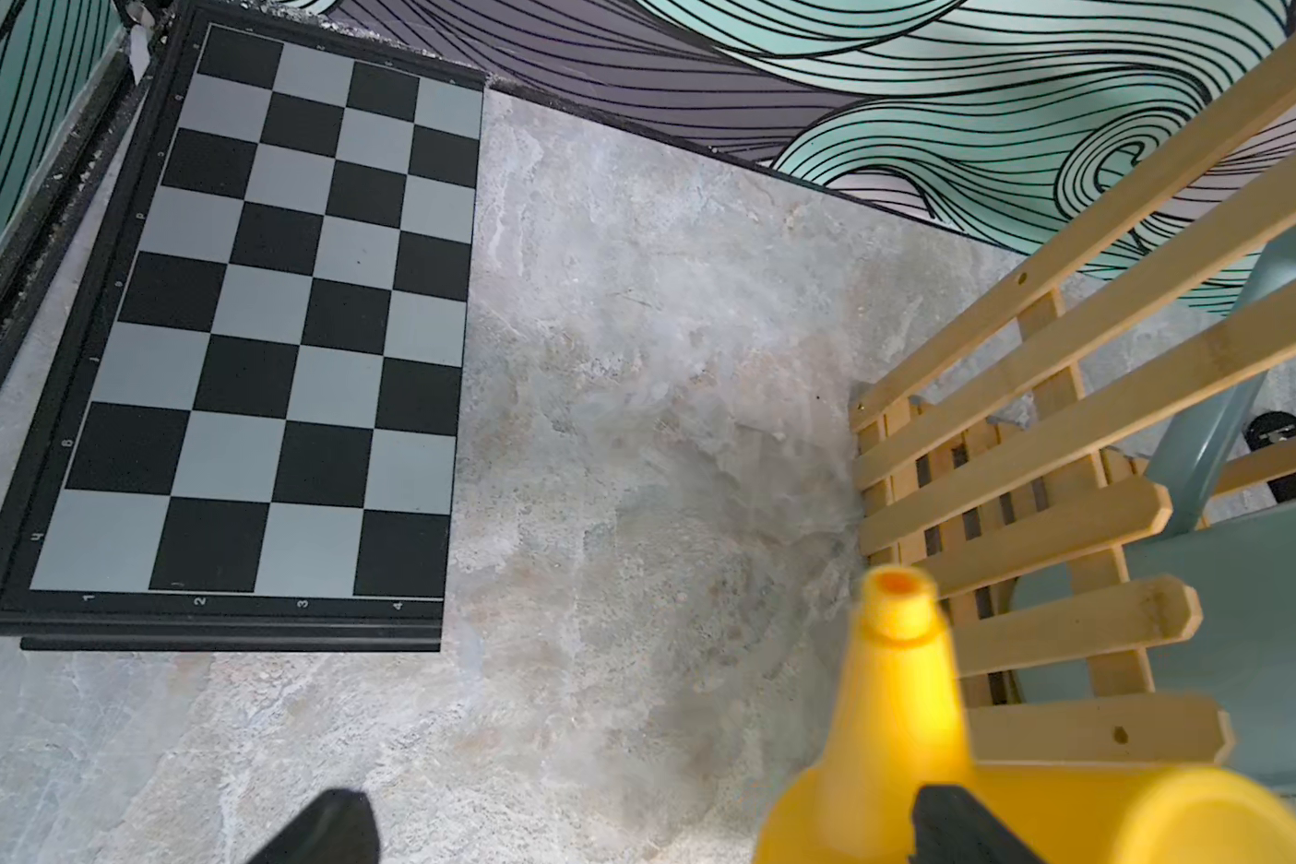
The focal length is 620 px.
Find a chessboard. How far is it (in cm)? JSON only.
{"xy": [225, 507], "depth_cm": 25.1}
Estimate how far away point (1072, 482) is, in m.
0.257
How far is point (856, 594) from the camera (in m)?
0.369
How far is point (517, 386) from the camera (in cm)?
34.9
